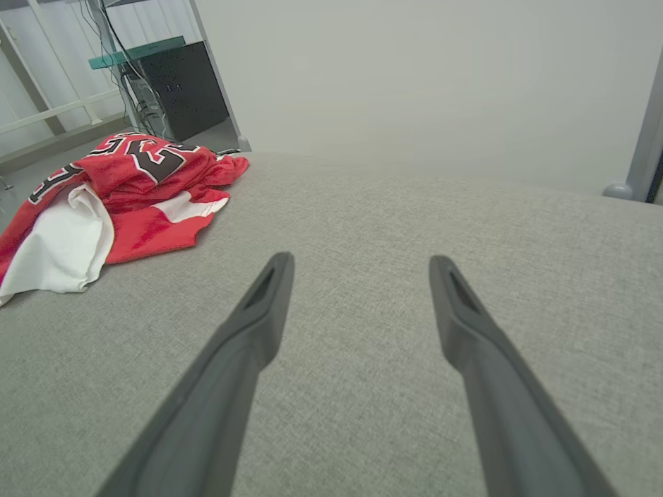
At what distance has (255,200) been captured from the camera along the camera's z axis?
0.393m

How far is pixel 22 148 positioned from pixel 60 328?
2.916 m

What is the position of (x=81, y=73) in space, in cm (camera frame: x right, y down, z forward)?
(-171.8, -121.0, 246.8)

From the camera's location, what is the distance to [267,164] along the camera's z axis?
0.506 m

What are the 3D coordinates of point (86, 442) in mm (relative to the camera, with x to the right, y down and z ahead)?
(-130, 104, 192)

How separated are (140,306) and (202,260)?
5.7cm

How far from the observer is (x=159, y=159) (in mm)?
358

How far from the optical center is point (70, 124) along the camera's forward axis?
2.549 m

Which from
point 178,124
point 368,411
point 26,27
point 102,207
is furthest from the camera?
point 26,27

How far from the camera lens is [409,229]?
0.282m

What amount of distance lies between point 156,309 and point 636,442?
28.9cm

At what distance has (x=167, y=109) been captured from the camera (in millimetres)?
1877

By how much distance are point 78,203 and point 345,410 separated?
12.60 inches

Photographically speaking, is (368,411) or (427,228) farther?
(427,228)

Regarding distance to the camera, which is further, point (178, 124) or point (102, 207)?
point (178, 124)

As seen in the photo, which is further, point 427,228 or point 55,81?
point 55,81

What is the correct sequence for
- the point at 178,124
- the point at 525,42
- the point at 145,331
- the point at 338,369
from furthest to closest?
1. the point at 178,124
2. the point at 525,42
3. the point at 145,331
4. the point at 338,369

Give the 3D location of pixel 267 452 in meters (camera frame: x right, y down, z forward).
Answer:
(-0.029, 0.093, 0.161)

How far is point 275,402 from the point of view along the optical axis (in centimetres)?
18.0

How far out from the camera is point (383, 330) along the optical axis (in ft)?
0.655

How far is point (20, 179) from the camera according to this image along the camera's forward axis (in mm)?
2181

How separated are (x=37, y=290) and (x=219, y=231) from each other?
0.561ft

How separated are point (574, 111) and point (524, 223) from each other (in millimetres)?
350
